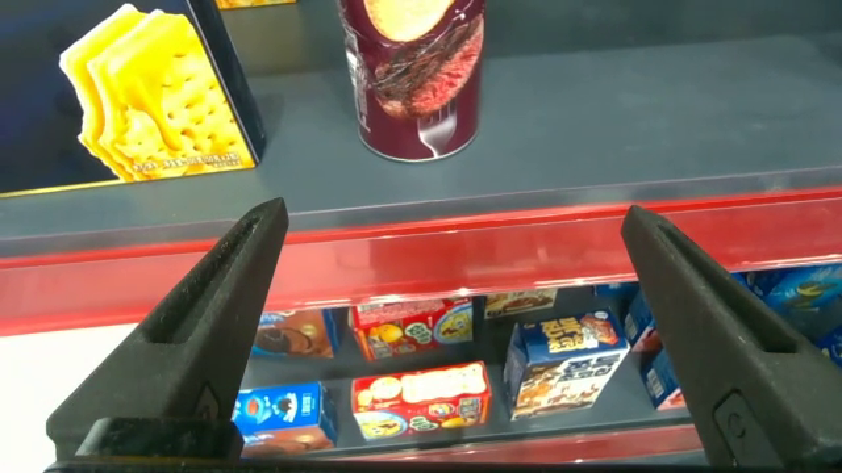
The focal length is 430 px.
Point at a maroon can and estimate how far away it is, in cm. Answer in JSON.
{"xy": [413, 38], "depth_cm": 17.2}
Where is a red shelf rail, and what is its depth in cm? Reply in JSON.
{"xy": [545, 247], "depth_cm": 20.2}
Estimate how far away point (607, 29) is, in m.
0.30
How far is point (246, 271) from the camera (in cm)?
9.8
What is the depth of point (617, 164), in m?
0.21
